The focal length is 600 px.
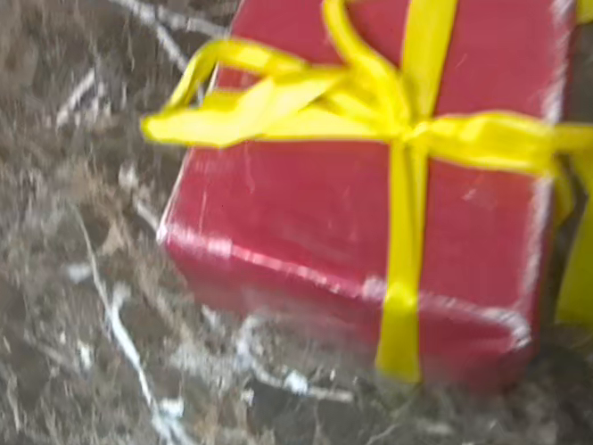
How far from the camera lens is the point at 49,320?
0.310 m

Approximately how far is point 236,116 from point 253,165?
2.0 centimetres

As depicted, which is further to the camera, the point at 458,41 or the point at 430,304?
the point at 458,41

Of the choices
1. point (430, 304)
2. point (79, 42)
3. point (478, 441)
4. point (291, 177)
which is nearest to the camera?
point (430, 304)

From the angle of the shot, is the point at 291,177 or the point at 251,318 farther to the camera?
the point at 251,318

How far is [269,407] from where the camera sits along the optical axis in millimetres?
280

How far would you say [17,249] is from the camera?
0.327 m

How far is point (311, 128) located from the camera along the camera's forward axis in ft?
0.761

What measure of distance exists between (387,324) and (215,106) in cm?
10.1

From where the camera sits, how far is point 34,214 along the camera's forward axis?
1.094ft

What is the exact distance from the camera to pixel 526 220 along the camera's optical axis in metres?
0.212

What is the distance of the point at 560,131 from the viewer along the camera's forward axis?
0.719ft

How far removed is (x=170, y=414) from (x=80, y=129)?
0.545 feet

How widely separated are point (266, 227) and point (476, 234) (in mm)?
70

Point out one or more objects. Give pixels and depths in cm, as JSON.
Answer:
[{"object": "yellow bow", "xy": [393, 112], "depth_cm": 22.7}]

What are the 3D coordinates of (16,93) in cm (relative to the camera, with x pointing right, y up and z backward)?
(-18.7, 8.0, -36.8)

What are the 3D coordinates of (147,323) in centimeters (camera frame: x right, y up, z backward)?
(-7.6, -4.6, -30.0)

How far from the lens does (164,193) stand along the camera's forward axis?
32.3 cm
